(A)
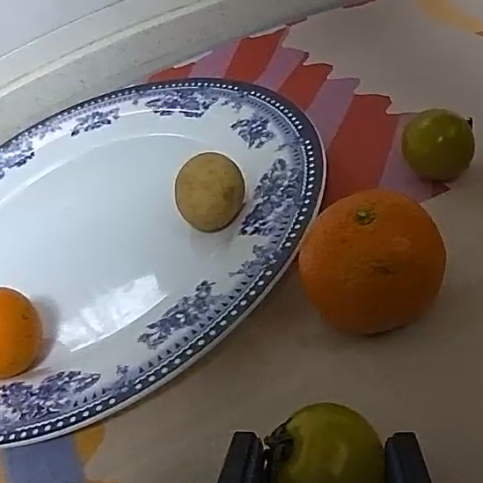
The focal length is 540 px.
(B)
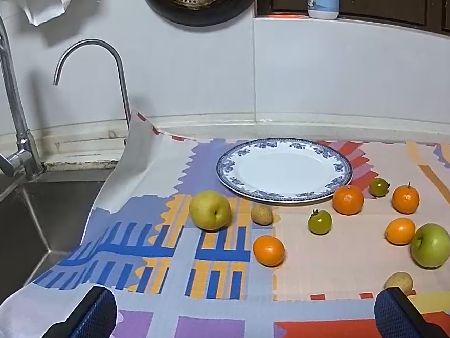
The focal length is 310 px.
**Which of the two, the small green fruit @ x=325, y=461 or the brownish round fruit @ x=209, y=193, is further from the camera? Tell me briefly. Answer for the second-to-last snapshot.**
That would be the brownish round fruit.

